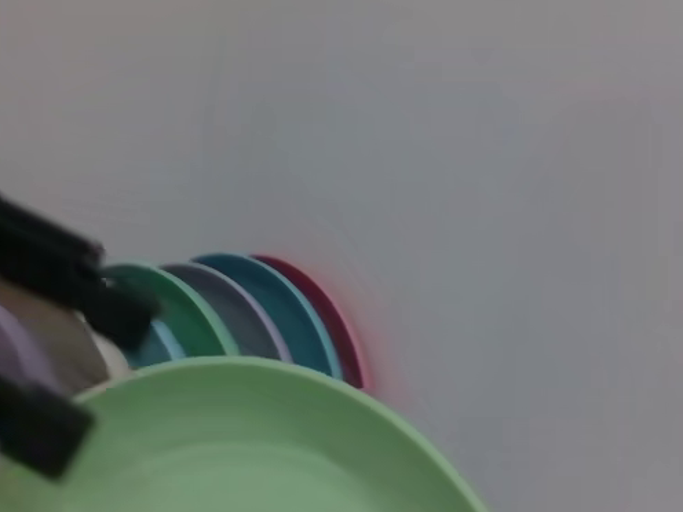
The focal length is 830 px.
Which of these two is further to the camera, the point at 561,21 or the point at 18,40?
the point at 18,40

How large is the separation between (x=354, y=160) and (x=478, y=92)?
0.085 metres

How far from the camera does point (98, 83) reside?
1.990 ft

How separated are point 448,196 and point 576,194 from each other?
71 mm

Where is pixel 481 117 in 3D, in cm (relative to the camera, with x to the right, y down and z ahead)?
(7.4, -7.3, 44.6)

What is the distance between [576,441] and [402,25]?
24.3cm

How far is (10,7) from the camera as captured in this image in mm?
650

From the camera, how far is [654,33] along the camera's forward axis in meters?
0.397

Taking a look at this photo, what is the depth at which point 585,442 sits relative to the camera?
421mm

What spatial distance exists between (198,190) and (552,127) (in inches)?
9.76

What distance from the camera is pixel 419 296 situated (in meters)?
0.472

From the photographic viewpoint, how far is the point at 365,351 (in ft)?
1.623

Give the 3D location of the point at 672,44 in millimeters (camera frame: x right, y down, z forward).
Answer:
(153, -97, 393)

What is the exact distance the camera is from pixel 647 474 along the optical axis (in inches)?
15.92

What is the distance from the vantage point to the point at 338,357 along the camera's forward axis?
1.546ft

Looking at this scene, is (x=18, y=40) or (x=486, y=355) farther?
(x=18, y=40)

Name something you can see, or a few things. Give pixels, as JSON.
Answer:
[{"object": "plate", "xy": [230, 498]}]
